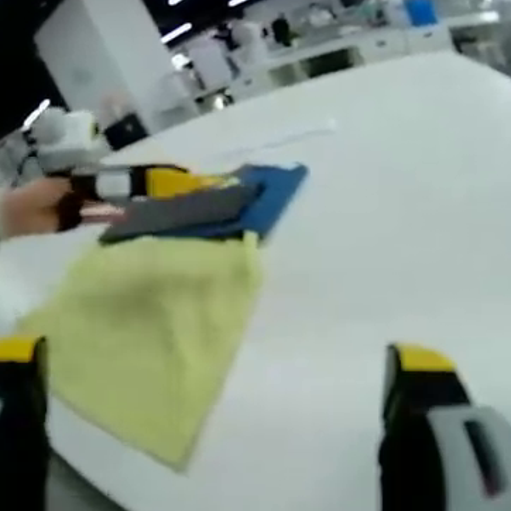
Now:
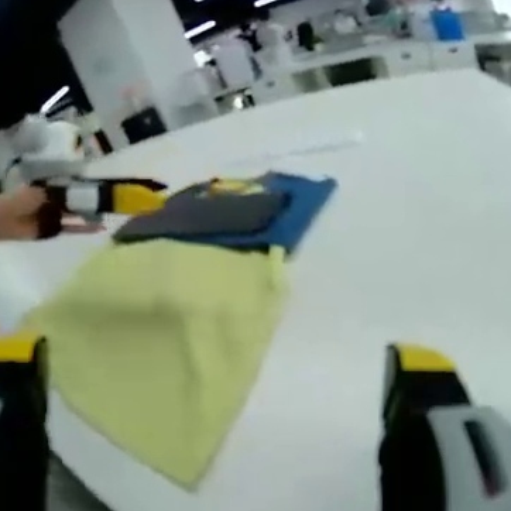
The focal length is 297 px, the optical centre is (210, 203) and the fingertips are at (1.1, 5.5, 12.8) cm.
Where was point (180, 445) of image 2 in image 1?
[167, 428]
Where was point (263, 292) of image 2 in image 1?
[239, 278]
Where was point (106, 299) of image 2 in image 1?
[97, 298]
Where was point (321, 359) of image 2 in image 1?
[295, 337]
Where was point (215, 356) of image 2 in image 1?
[197, 342]
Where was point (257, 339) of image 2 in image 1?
[234, 323]
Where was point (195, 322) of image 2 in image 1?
[178, 312]
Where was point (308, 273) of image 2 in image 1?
[281, 258]
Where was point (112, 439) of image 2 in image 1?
[106, 429]
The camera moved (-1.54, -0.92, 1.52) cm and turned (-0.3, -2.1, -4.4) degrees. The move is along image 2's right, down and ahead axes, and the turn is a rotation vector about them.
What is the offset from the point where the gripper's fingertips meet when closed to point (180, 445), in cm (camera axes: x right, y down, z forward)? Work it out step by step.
Match in image 1: (167, 428)
Lens distortion: too large to triangulate
Depth ≈ 15.1 cm
Right of the camera ≈ -2.0 cm
Down from the camera ≈ 16.4 cm
Offset = (right, down, depth) - fingertips = (-2.0, 16.4, 15.1) - (1.1, 5.5, 12.8) = (-3.1, 10.9, 2.3) cm
Is that point where the fingertips would close? no
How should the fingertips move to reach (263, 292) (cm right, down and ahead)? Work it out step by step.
Match in image 1: (239, 278)
Lens distortion: small
Corrected for the turn = (239, 278) rotated by (0.3, 2.1, 4.4) degrees = (244, 279)
Disparity in x = 244 - 263 = -19 px
Pixels from centre = 244 - 210 = 34 px
Depth = (focal length * move right - pixels from centre * move ahead) / disparity = (297 * (-1.54) - 34 * 1.52) / (-19) = (-457.38 - 51.68) / (-19) = -509.06 / (-19) = 26.8 cm
Right of the camera ≈ 5.0 cm
Down from the camera ≈ 8.4 cm
Offset = (right, down, depth) - fingertips = (5.0, 8.4, 26.8) - (1.1, 5.5, 12.8) = (3.9, 2.9, 14.0) cm
Is that point where the fingertips would close? no
